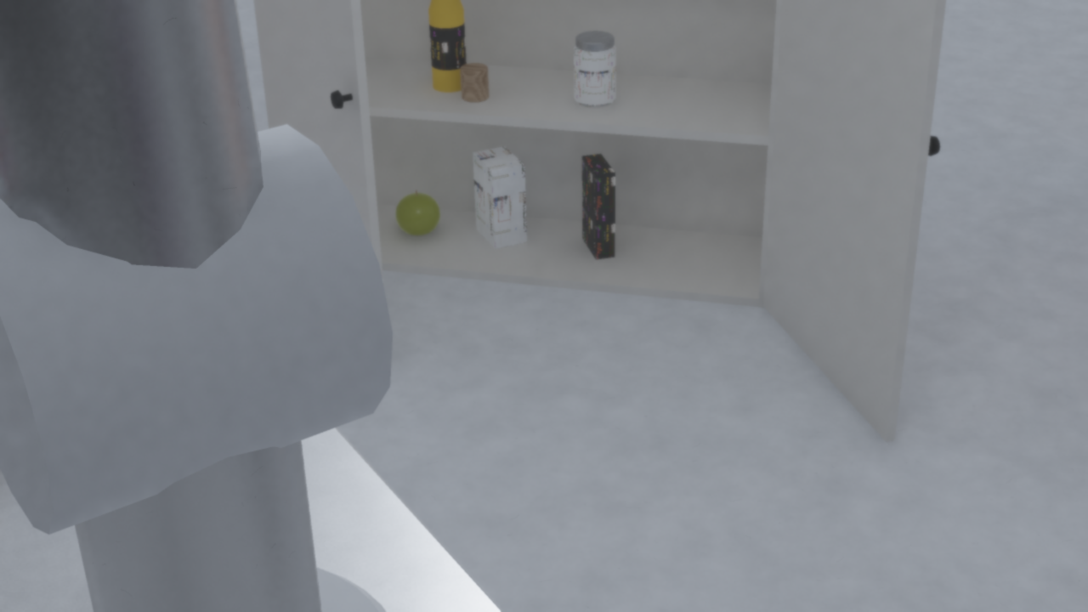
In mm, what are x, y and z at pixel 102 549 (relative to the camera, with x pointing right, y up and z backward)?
(-130, -72, -439)

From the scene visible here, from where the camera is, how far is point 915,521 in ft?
6.568

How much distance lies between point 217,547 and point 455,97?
2.143 meters

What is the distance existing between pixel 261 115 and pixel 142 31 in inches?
118.48

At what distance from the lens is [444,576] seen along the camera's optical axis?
59.2 centimetres

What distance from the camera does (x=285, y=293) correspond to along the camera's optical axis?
0.403 metres

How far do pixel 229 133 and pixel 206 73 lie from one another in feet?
0.059

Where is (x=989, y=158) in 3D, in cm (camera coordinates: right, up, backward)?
(90.8, 30.0, -302.8)

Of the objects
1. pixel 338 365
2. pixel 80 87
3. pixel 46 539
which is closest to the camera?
pixel 80 87

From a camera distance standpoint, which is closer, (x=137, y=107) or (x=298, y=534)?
(x=137, y=107)

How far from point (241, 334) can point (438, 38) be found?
216.2 centimetres

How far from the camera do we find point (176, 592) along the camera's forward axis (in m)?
0.438

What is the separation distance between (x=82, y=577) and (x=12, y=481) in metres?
0.177

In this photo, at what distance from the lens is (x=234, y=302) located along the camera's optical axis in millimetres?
397

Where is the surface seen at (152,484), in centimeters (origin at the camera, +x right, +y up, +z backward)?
(-10.8, -4.9, -41.1)

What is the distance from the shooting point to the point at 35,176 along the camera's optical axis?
1.250 ft

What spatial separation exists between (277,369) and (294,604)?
0.095 m

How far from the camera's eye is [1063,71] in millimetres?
3444

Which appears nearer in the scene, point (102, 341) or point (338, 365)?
point (102, 341)

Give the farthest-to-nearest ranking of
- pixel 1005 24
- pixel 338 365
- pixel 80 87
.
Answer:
1. pixel 1005 24
2. pixel 338 365
3. pixel 80 87

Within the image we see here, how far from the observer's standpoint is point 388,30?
8.790ft

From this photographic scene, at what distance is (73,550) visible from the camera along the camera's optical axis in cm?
61.1

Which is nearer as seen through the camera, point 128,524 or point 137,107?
point 137,107
